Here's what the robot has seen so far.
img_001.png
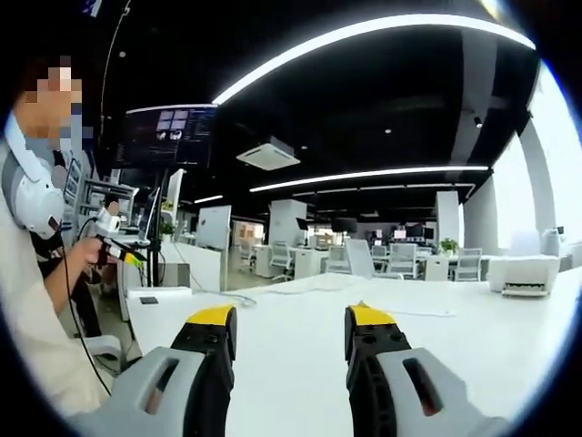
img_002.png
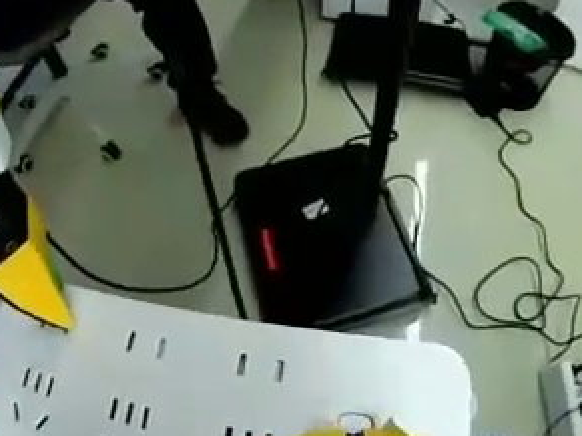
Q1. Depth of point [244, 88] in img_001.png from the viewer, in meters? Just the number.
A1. 1.72

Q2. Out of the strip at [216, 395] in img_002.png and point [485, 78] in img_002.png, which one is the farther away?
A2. point [485, 78] in img_002.png

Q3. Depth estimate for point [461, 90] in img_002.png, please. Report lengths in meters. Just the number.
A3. 1.21

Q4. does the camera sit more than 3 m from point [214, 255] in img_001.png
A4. no

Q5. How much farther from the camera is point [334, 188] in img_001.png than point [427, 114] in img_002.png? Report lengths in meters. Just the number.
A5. 3.65

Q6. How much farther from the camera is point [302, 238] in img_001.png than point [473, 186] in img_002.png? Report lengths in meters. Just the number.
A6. 3.84

